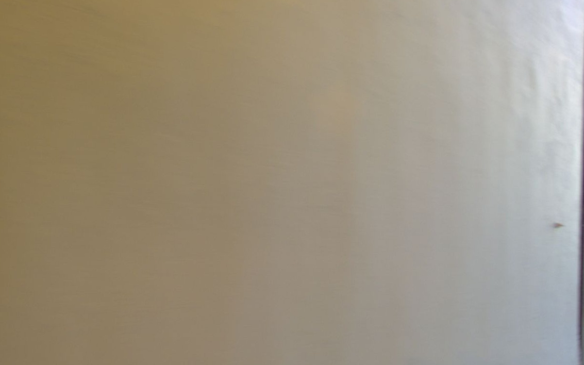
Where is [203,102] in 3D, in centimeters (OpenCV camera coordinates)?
(-35, -31, 216)

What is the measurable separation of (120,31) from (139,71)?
150 mm

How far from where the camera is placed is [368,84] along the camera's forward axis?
8.08 ft

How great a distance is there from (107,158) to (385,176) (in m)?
1.25

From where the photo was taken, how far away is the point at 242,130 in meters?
2.23

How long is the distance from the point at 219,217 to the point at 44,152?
2.21 ft

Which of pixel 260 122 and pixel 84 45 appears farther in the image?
pixel 260 122

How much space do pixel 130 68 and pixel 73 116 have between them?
0.90 feet

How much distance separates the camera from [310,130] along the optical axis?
234cm

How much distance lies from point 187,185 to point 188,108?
0.30 meters

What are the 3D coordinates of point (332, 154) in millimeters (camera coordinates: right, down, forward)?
(192, -123, 2376)

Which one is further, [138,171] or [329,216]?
[329,216]

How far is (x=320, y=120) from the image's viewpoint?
237cm

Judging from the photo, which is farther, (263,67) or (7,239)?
(263,67)

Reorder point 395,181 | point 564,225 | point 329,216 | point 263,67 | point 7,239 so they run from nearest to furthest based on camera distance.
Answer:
point 7,239 < point 263,67 < point 329,216 < point 395,181 < point 564,225

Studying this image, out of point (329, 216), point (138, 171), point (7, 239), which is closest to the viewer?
point (7, 239)

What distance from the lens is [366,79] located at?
2.46m

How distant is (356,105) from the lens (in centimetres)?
244

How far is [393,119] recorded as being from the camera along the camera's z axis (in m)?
2.54

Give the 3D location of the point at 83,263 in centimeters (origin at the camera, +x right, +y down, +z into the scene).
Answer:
(-77, 29, 196)

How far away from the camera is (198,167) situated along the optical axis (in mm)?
2123

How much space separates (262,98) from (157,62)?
44 centimetres

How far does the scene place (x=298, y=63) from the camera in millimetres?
2282
